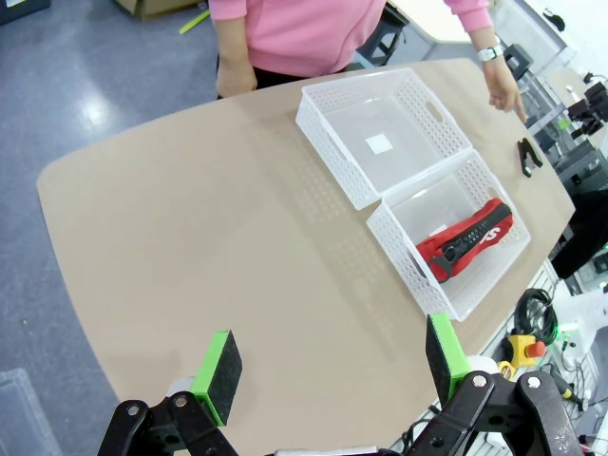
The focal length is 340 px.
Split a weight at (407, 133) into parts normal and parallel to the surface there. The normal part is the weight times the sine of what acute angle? 90 degrees
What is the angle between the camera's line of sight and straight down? 30 degrees
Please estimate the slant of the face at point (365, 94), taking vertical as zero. 11 degrees
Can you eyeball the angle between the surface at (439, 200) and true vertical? 89 degrees
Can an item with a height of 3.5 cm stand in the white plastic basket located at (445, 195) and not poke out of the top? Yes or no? Yes
